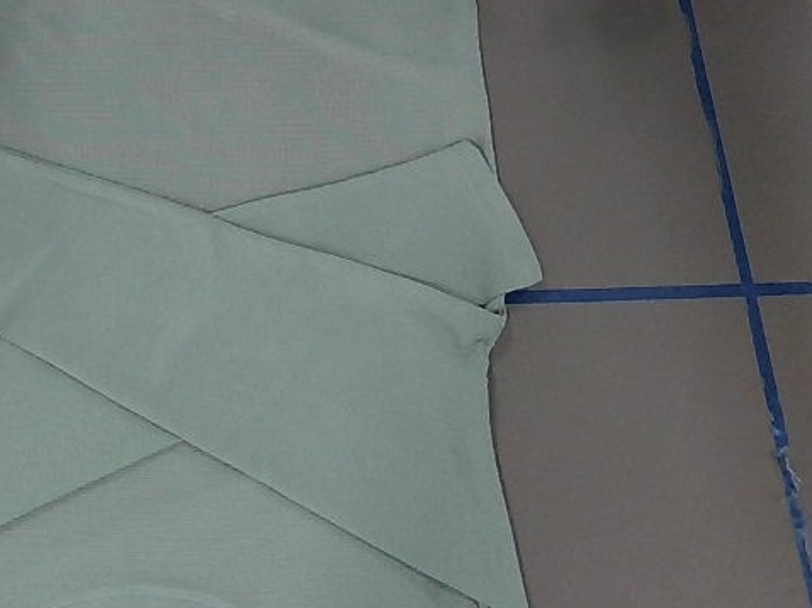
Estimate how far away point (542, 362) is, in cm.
83.1
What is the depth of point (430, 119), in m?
0.907
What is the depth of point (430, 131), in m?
0.900
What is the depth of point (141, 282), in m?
0.838
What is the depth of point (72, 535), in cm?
76.7
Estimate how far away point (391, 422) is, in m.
0.805
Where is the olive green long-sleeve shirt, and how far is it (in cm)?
(155, 272), 84.0 cm
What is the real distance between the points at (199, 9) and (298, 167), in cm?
15.4
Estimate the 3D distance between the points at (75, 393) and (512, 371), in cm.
30.4
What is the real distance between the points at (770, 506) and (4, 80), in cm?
62.8
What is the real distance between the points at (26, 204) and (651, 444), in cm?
47.3
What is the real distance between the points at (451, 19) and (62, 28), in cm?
31.0
